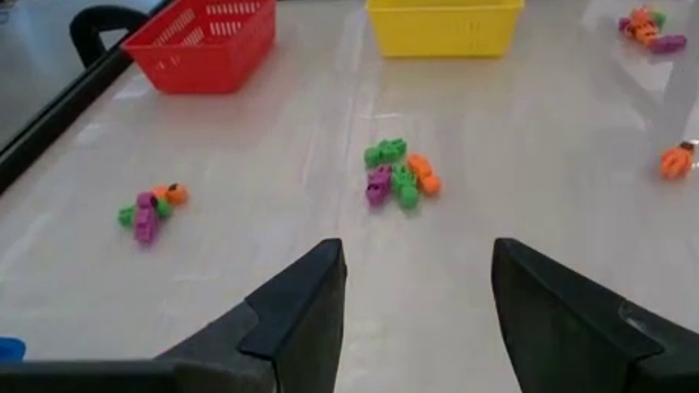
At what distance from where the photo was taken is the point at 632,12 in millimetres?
521

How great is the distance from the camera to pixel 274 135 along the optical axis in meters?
0.420

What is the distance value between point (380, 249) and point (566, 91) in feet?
0.800

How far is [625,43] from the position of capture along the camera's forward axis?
1.577 ft

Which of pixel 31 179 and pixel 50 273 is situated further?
pixel 31 179

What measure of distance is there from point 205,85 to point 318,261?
42.9 centimetres

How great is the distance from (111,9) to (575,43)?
21.04 inches

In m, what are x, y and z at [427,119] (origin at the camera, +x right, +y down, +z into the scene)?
(0.067, -0.066, 0.416)

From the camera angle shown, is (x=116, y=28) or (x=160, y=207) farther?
(x=116, y=28)

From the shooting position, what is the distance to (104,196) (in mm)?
382

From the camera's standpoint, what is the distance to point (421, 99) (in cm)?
44.1

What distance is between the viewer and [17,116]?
221.4 centimetres

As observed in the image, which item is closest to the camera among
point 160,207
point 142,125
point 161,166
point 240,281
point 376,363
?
point 376,363

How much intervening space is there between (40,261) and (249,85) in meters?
0.246

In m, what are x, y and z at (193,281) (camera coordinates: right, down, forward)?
(-0.095, 0.052, 0.307)

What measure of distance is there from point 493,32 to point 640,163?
0.192 m

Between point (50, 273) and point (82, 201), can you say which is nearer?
point (50, 273)

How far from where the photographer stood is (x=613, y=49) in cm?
47.5

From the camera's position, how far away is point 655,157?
347 millimetres

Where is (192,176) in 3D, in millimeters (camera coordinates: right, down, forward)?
(-122, -16, 388)

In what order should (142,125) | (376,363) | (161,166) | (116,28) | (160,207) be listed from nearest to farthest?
(376,363)
(160,207)
(161,166)
(142,125)
(116,28)

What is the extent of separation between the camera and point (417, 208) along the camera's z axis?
33.4 cm

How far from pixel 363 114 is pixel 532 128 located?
14.2 centimetres
